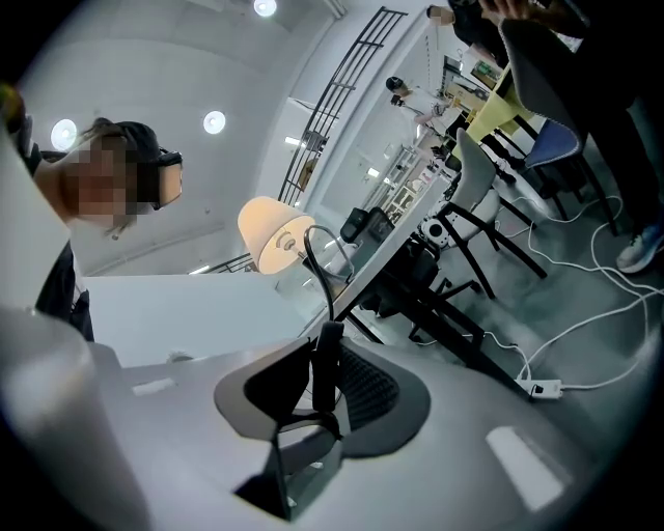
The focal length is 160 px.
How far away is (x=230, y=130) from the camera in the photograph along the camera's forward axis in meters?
3.121

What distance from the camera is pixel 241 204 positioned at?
16.591 feet

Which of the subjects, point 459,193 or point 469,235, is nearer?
point 459,193

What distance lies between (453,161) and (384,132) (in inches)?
79.04

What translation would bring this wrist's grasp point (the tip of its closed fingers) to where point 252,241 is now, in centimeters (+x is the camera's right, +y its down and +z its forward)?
(-18.5, -10.4, 26.8)

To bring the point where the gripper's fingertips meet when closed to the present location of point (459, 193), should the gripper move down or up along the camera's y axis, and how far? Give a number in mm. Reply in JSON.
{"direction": "up", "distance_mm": 348}

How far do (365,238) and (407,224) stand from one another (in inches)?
52.82

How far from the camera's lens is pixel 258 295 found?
236.3cm

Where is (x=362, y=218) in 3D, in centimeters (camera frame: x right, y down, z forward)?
(31.2, -39.1, 138.6)

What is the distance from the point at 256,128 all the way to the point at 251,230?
205.61 inches

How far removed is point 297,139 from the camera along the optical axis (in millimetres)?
4628

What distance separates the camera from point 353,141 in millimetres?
2630

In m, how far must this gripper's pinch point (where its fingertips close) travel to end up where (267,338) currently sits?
2.240

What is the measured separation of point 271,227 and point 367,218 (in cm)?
119.0

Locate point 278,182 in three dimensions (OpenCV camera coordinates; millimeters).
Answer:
(-1882, -2998, 5439)

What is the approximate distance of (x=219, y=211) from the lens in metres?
4.672

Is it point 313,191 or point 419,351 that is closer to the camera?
point 419,351

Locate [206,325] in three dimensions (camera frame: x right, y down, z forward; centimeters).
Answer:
(-156.0, 82.5, 164.3)

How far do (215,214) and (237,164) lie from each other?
6.118ft

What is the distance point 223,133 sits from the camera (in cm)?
306.3

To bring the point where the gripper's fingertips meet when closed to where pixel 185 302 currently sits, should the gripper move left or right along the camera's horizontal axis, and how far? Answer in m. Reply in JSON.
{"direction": "left", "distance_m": 1.917}

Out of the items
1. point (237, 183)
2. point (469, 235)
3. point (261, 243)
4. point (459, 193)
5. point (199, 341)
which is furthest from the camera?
point (237, 183)

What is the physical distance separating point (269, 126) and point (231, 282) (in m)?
4.564

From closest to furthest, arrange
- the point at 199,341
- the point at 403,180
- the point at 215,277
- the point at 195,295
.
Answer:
the point at 199,341 → the point at 195,295 → the point at 215,277 → the point at 403,180

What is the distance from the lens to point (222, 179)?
4.028 meters

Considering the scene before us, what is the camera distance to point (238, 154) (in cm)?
375.8

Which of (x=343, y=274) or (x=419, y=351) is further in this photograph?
(x=419, y=351)
